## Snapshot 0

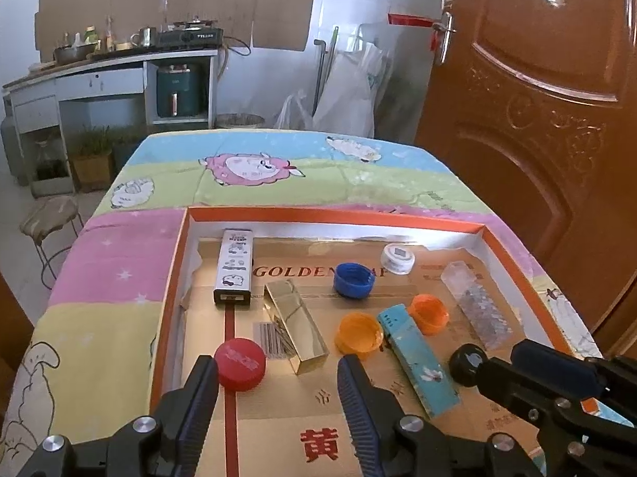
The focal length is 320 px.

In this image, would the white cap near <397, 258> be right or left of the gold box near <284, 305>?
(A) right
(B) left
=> (A) right
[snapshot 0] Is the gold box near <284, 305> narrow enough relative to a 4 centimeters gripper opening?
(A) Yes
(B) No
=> (A) Yes
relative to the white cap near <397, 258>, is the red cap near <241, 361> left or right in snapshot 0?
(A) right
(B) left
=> (B) left
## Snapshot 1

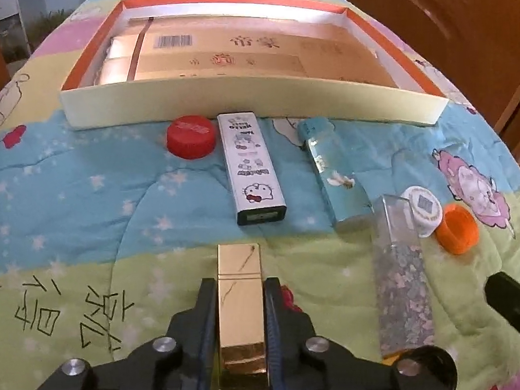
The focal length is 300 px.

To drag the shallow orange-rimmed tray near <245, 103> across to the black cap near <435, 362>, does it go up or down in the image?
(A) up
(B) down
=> (B) down
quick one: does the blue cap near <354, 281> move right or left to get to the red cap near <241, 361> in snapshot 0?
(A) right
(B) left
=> (B) left
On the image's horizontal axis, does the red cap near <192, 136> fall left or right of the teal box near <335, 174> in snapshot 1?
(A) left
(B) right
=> (A) left
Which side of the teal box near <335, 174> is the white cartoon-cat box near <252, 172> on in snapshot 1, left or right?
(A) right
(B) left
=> (B) left
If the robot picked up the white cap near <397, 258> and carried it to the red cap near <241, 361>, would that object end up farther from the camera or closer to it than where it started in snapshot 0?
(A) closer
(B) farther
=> (A) closer
